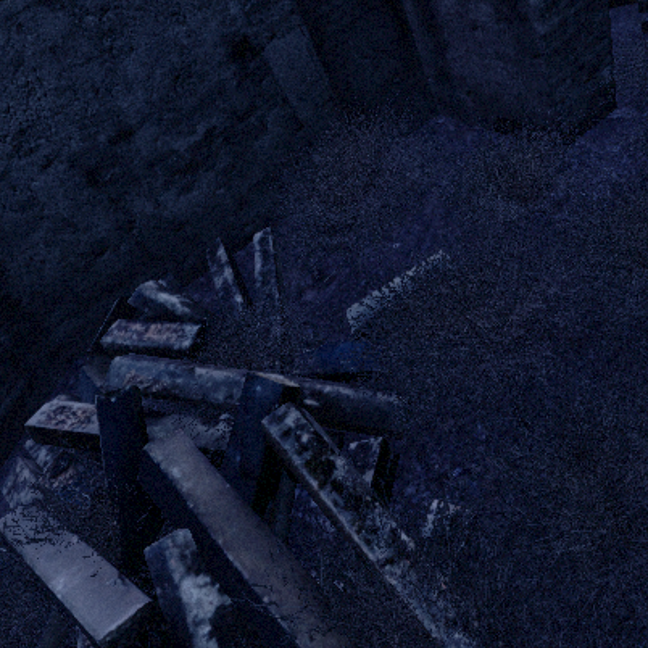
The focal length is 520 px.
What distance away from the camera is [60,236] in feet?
12.4

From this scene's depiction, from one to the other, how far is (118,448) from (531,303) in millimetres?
2038

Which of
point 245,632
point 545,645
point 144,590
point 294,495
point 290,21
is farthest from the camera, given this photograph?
point 290,21

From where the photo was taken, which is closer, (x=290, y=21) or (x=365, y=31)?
(x=290, y=21)

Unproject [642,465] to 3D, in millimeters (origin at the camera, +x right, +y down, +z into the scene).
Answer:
(1008, 438, 1612)

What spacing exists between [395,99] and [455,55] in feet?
2.25

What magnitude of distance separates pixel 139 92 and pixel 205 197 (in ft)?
2.89

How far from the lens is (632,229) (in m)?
2.19

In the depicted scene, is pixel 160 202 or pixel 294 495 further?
pixel 160 202

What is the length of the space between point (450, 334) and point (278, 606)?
1.22m

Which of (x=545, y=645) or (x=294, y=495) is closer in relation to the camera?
(x=545, y=645)

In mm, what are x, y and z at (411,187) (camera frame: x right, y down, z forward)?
(639, -989, 3570)

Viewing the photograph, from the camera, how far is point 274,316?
3346mm

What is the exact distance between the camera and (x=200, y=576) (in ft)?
6.95

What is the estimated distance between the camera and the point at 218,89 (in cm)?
367

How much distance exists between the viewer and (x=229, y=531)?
2077 mm

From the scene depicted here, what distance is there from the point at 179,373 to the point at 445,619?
1782mm

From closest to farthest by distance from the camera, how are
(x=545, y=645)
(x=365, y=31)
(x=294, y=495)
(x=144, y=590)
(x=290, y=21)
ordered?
(x=545, y=645) → (x=144, y=590) → (x=294, y=495) → (x=290, y=21) → (x=365, y=31)

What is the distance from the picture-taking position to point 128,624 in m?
2.04

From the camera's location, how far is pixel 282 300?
3.55 metres

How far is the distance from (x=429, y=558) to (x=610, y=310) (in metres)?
1.35

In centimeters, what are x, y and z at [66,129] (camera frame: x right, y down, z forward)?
(-169, -130, 344)

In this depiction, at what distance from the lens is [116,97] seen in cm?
345
